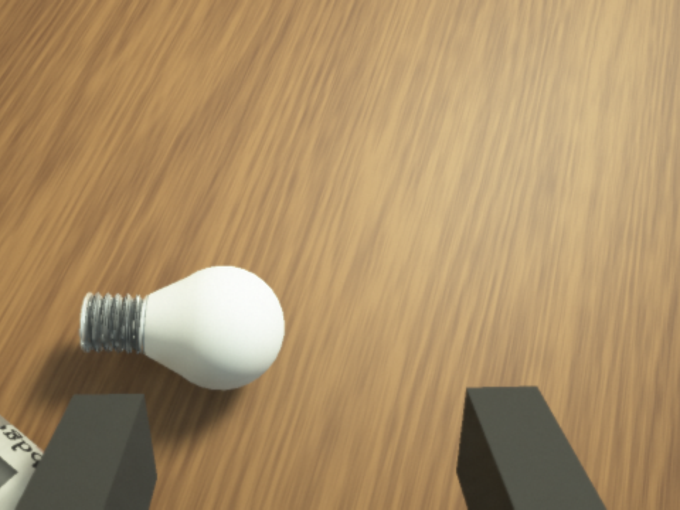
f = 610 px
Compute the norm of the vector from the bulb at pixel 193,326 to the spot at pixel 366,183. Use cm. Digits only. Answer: 7.5
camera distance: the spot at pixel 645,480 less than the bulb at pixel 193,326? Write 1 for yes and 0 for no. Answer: 0
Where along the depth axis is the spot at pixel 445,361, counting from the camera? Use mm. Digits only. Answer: 166
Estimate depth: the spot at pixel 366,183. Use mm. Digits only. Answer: 182
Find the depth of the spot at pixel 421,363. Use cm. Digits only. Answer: 16.4
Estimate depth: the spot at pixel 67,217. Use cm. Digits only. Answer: 15.9
